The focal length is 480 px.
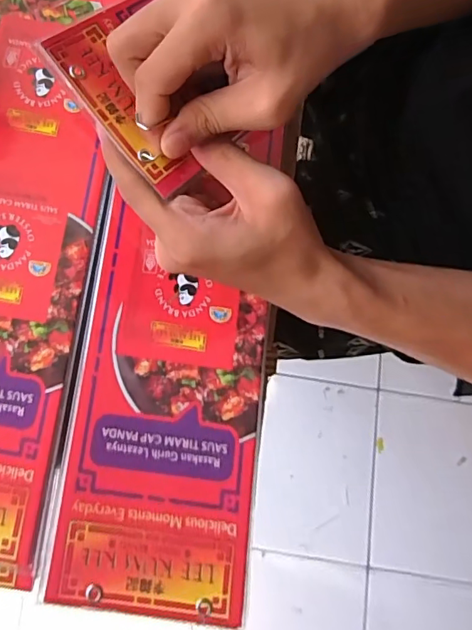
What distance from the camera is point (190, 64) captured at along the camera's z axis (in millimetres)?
200

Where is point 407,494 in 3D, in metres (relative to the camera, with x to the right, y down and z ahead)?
(0.319, 0.316, 1.204)

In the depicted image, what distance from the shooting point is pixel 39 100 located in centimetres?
28.0

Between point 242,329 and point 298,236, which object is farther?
point 242,329

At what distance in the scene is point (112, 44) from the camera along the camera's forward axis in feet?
0.670

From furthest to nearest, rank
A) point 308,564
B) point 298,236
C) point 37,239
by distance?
1. point 308,564
2. point 37,239
3. point 298,236

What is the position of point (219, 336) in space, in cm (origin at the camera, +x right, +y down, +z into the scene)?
(-1.4, 0.7, 32.1)

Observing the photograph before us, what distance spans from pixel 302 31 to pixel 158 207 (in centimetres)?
11.0

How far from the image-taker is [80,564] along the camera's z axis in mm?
309

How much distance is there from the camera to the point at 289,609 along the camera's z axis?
1.201 meters

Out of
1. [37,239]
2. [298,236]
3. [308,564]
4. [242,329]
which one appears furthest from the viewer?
[308,564]

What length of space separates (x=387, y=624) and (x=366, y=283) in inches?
44.15

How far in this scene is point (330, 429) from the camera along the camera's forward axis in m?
1.183

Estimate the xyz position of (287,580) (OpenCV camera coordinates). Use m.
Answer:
(0.075, 0.481, 1.197)

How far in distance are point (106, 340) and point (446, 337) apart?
0.639 feet

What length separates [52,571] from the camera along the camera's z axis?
307 millimetres

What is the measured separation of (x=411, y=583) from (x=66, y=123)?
1.202m

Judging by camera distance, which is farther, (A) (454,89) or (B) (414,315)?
(A) (454,89)

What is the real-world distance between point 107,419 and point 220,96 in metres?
0.199

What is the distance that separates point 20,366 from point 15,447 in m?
0.044

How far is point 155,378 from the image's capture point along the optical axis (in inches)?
12.37

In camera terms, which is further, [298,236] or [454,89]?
[454,89]

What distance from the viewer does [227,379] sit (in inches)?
12.78
